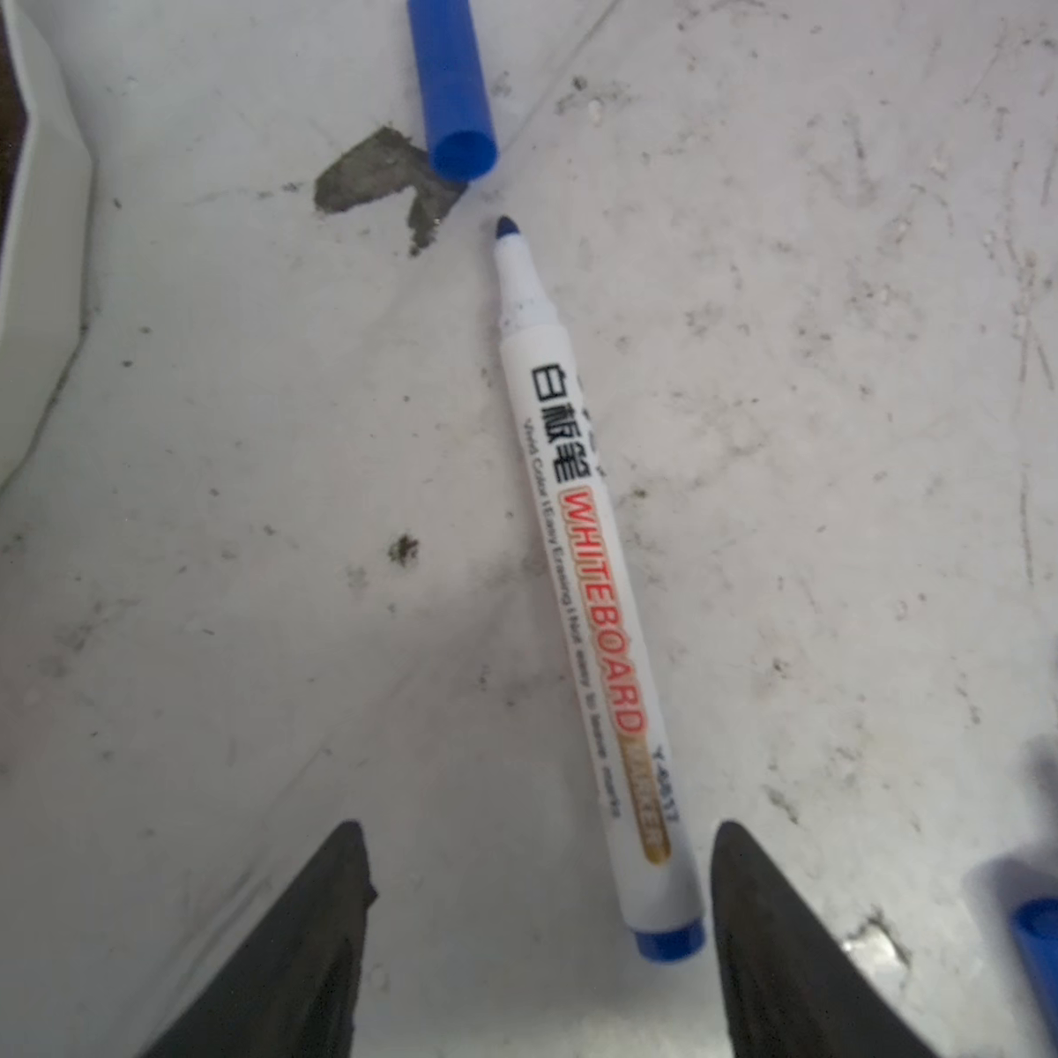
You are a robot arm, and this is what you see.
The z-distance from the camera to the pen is 104 millimeters.
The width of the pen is 13 millimeters.
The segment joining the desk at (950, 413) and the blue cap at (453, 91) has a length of 113 millimeters.
